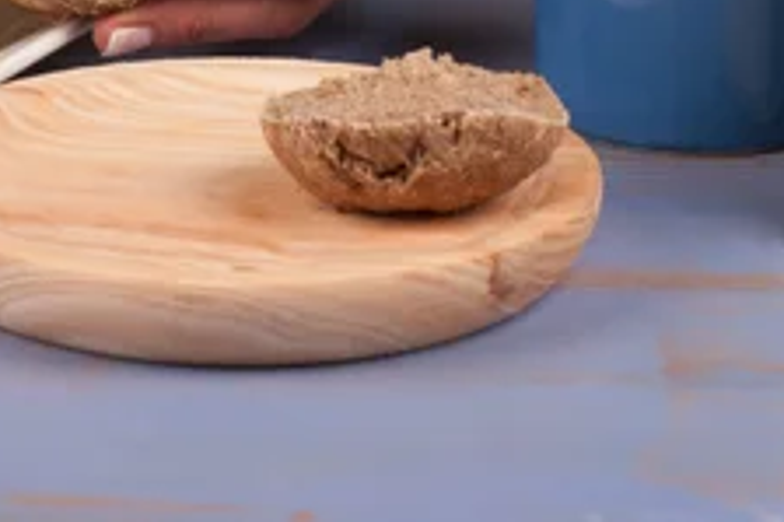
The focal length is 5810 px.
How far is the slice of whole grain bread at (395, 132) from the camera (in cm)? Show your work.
Opposite edges: (292, 176), (558, 97)
Actual size ~ 6.3 cm
Size in the image = sqrt((558 - 292)**2 + (176 - 97)**2) = 277 px
Depth = focal length * actual size / size in the image = 5810 * 6.3 / 277 = 132.1 cm
